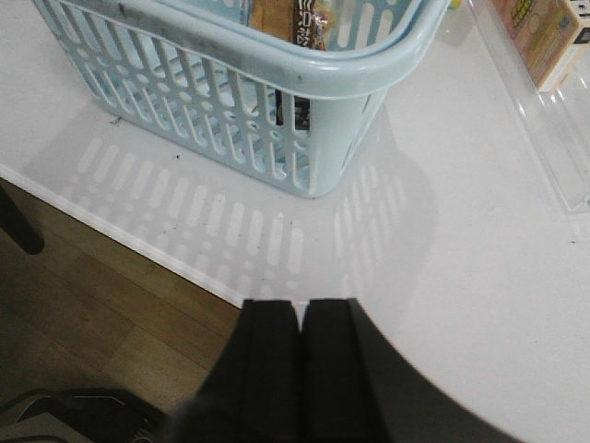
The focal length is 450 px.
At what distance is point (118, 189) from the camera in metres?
0.408

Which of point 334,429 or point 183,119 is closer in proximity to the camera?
point 334,429

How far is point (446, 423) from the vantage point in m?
0.068

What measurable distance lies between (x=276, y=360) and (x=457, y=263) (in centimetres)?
32.4

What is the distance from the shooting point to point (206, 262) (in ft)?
1.230

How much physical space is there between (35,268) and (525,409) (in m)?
1.176

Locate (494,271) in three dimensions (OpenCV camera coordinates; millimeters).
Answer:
(167, 50, 376)

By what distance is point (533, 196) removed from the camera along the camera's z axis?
16.30 inches

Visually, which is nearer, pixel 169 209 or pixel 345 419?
pixel 345 419

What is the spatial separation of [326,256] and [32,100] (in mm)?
333

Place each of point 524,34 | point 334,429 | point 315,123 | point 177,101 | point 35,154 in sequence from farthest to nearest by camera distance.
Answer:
1. point 524,34
2. point 35,154
3. point 177,101
4. point 315,123
5. point 334,429

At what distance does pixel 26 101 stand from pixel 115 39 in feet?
0.658

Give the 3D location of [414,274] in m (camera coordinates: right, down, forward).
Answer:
(0.100, 0.052, 0.374)

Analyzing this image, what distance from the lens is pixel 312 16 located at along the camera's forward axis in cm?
40.7

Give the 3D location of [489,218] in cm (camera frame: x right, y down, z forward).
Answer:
(17.4, 0.7, 40.1)

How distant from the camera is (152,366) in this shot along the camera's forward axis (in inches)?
41.51

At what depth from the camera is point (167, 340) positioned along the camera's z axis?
108.5cm

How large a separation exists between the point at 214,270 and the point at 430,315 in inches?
6.90

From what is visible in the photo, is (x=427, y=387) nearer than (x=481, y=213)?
Yes

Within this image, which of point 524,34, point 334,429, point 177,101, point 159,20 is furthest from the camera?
point 524,34

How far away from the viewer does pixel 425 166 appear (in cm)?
42.8

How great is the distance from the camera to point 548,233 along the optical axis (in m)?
0.395

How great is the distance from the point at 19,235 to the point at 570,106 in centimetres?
113.6
